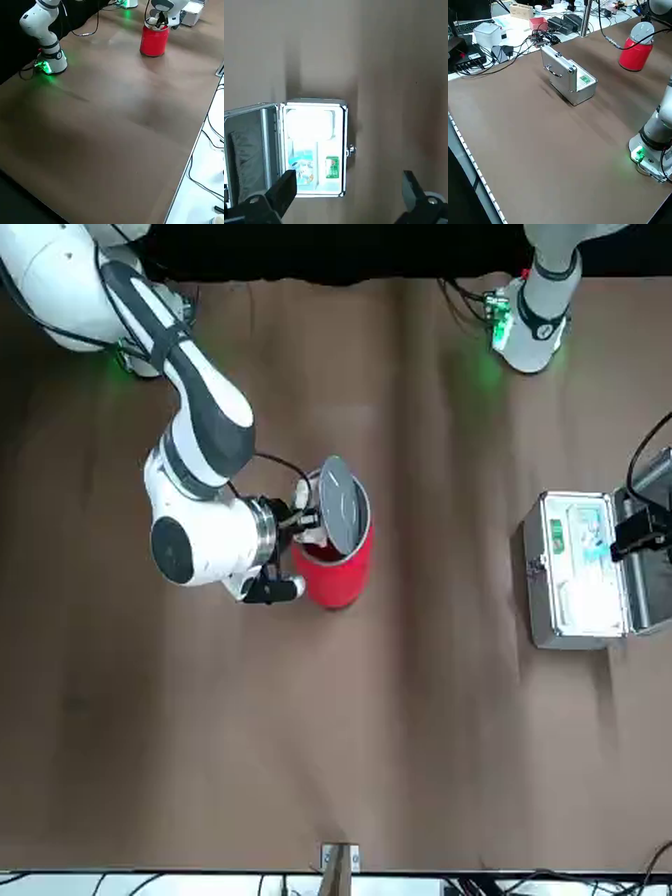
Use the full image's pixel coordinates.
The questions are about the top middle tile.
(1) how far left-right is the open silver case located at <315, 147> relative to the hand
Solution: Just about 11.7 centimetres to the left.
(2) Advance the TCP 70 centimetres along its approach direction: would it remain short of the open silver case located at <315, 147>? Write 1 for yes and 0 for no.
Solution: 0
